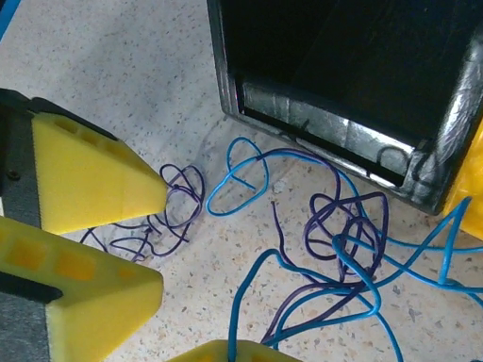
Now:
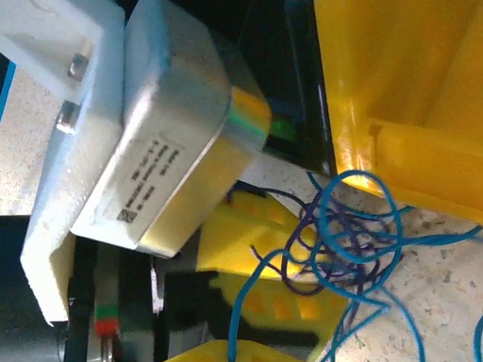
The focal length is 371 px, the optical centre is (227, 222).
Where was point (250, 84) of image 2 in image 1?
moved
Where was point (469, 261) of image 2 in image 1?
out of view
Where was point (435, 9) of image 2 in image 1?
out of view
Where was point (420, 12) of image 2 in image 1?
out of view
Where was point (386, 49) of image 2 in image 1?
out of view
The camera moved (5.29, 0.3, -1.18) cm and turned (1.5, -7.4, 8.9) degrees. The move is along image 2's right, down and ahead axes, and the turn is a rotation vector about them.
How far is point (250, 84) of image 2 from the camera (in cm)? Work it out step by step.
Match in image 1: it moved, so can't triangulate
Depth ≈ 7.6 cm
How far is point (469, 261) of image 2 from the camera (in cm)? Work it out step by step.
Match in image 1: out of view, so can't triangulate
Depth ≈ 13.2 cm
